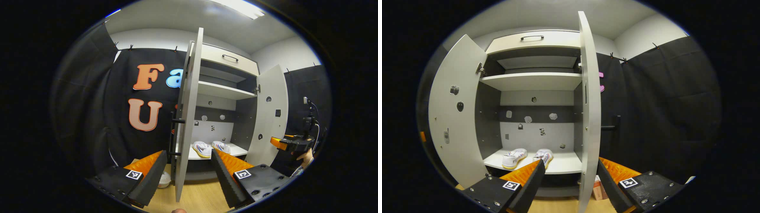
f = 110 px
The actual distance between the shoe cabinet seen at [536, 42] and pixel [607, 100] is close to 887mm.
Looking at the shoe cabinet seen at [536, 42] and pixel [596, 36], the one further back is pixel [596, 36].
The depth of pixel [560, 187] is 438mm.
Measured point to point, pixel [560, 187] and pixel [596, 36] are 2816mm apart.
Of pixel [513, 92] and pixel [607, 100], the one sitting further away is pixel [607, 100].
